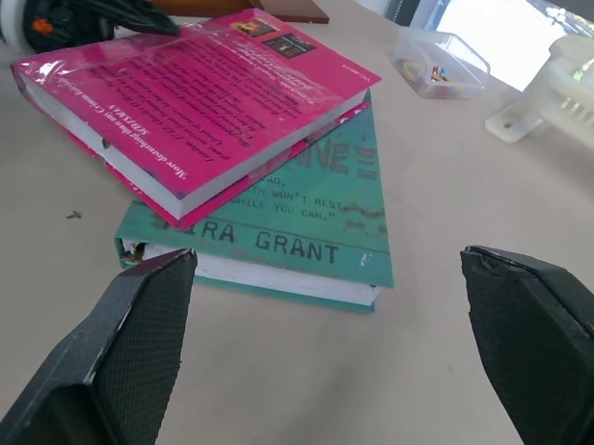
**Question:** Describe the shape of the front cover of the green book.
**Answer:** Rectangular

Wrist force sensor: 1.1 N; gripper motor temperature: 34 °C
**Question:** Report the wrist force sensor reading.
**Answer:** 1.1 N

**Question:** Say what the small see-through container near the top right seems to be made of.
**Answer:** Clear plastic

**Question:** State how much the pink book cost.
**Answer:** I can't tell the pink book's price from the photo.

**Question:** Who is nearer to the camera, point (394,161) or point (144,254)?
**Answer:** point (144,254)

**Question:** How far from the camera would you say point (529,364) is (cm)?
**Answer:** 7.0 centimetres

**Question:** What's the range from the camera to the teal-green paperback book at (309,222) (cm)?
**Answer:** 23.8 centimetres

